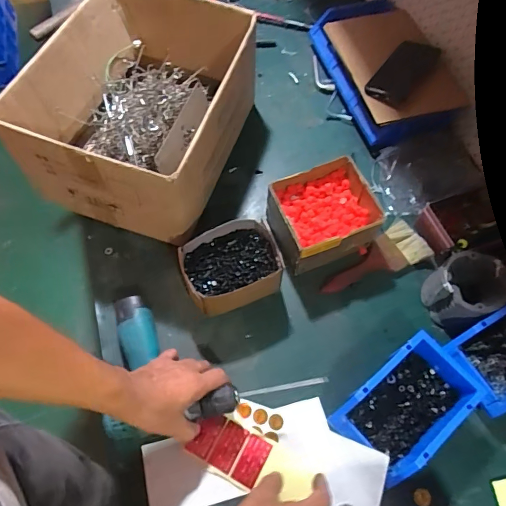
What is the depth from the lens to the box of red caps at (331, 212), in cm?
70.1
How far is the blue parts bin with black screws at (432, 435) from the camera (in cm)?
58.8
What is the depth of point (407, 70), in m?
0.784
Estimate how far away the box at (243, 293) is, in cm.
67.1
